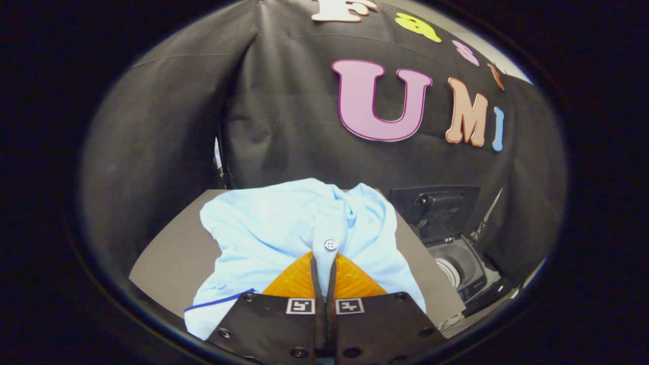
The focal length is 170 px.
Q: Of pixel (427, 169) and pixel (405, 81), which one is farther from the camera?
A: pixel (427, 169)
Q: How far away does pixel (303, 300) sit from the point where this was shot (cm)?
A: 6.4 cm
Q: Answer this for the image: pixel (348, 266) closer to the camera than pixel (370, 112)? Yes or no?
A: yes
